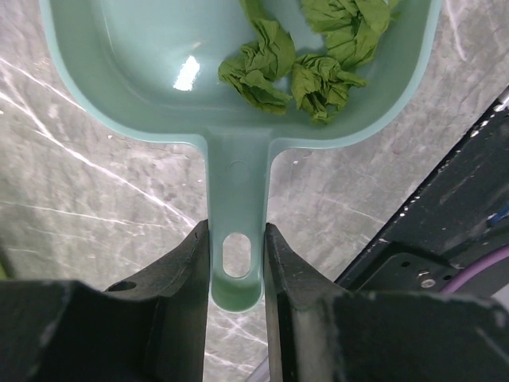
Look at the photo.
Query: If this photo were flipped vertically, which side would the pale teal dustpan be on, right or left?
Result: Left
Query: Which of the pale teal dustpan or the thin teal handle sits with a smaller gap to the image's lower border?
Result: The thin teal handle
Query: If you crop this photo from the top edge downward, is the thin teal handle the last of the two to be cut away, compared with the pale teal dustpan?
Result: Yes
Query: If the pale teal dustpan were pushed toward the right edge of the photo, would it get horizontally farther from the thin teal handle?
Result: No
